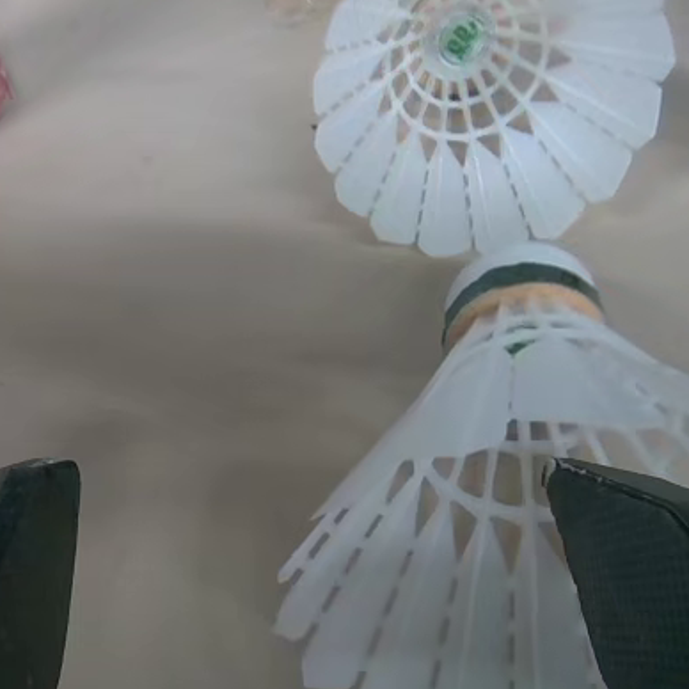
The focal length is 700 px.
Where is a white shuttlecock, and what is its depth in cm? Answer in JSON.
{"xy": [482, 110], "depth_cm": 15.1}
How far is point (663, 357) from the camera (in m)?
0.121
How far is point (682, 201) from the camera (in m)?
0.145
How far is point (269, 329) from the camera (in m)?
0.149
